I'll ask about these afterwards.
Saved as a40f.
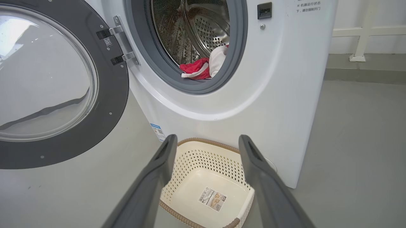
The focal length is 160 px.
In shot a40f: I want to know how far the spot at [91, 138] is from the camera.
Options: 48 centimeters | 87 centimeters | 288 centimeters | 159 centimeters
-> 48 centimeters
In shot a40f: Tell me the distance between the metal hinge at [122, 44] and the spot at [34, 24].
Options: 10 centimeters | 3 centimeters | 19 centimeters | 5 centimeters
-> 19 centimeters
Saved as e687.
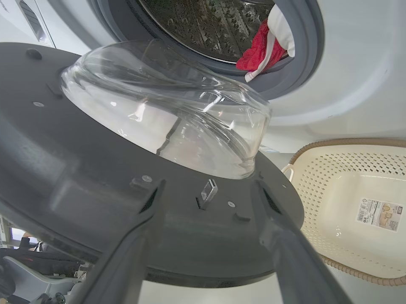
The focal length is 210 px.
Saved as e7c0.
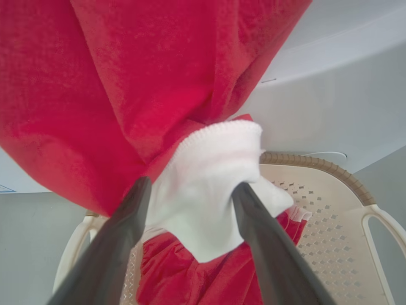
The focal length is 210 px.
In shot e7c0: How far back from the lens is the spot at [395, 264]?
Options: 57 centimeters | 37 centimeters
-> 37 centimeters
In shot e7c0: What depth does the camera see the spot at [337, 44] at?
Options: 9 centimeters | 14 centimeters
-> 14 centimeters
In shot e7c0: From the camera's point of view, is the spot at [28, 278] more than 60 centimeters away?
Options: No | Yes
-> No
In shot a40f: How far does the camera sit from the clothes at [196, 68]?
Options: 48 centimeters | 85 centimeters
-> 48 centimeters
